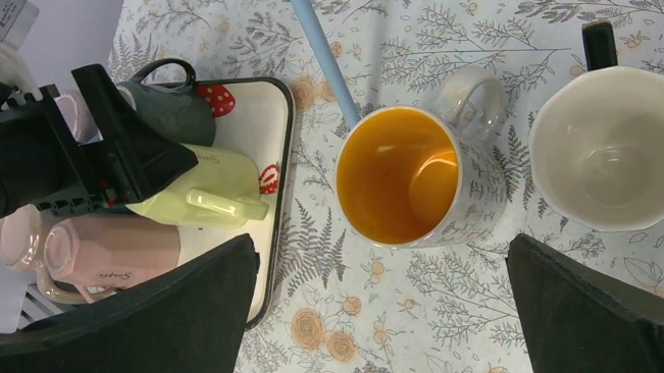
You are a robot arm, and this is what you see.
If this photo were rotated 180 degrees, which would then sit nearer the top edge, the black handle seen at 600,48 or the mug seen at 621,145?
the mug
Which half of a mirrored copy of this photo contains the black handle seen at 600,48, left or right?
left
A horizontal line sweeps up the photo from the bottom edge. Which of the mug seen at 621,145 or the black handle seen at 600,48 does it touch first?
the mug
